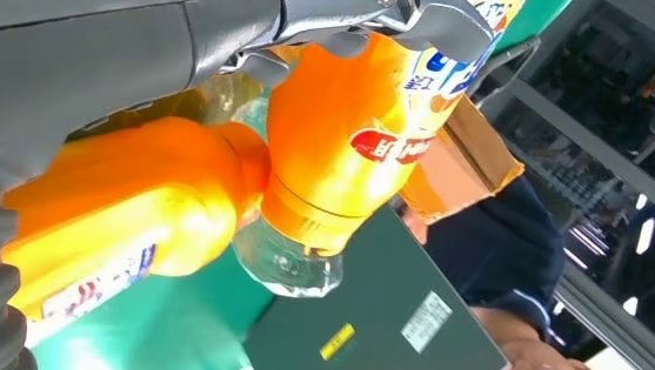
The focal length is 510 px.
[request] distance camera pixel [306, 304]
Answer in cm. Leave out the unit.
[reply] 67.7
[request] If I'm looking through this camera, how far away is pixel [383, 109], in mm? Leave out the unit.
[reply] 188
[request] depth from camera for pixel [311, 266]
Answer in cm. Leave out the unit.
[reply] 25.0
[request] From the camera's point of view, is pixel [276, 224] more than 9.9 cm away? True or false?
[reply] True
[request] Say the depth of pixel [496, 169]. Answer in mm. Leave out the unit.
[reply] 378
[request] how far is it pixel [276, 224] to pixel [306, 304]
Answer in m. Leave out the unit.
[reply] 0.457
